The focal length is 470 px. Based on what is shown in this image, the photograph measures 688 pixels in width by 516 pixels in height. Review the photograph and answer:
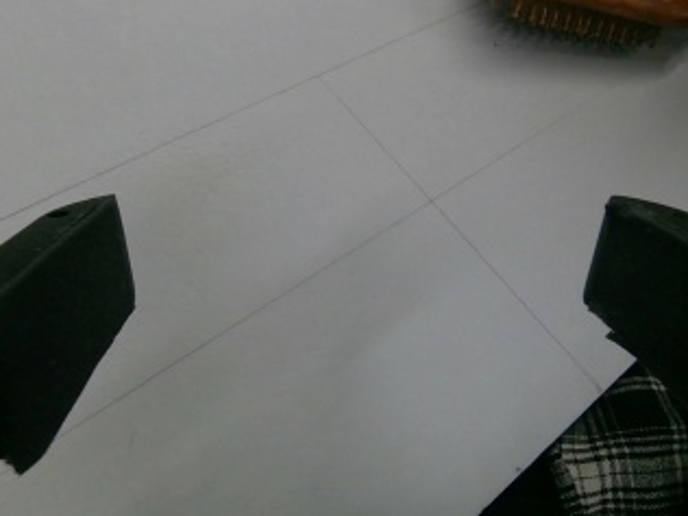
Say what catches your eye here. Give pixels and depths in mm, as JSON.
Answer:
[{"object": "brush", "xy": [593, 16], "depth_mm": 274}]

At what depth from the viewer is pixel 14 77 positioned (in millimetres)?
222

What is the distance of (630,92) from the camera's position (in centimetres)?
27.5

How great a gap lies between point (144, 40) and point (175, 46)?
0.054 feet

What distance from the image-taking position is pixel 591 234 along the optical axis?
0.228 metres

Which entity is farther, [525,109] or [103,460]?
[525,109]

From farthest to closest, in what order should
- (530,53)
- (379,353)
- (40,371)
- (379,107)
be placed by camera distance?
(530,53) → (379,107) → (379,353) → (40,371)

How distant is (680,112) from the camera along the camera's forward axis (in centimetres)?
27.4

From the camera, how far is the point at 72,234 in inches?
2.85

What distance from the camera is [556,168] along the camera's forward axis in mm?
243

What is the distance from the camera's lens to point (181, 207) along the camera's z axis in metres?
0.204

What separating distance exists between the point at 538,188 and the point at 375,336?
4.54 inches

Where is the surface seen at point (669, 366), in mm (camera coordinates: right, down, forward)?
(52, 17, 77)

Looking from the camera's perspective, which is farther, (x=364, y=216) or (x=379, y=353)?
(x=364, y=216)

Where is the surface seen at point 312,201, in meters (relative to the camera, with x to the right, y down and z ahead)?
(-0.015, -0.026, 0.215)

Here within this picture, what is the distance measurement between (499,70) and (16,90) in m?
0.251

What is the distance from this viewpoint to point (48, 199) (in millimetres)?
198

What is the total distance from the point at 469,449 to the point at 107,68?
0.241 m
